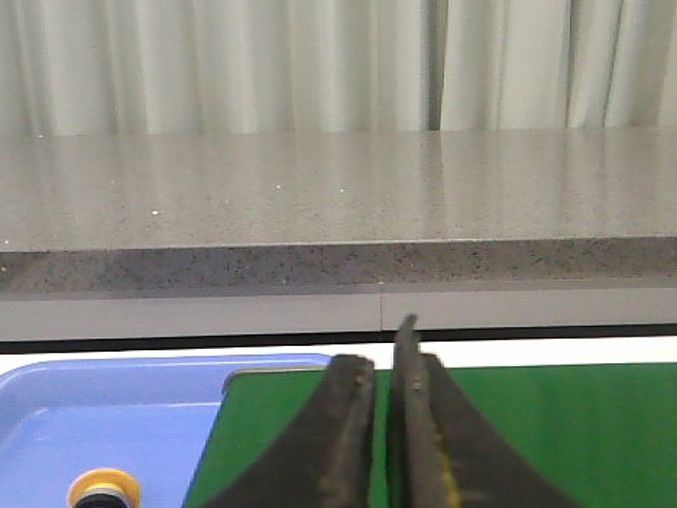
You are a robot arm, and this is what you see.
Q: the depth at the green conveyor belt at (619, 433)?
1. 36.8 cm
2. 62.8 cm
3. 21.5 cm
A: 1. 36.8 cm
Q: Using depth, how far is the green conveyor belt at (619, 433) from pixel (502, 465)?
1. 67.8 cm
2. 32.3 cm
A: 2. 32.3 cm
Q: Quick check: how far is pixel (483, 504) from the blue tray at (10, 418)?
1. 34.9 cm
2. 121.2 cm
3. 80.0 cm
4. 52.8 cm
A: 4. 52.8 cm
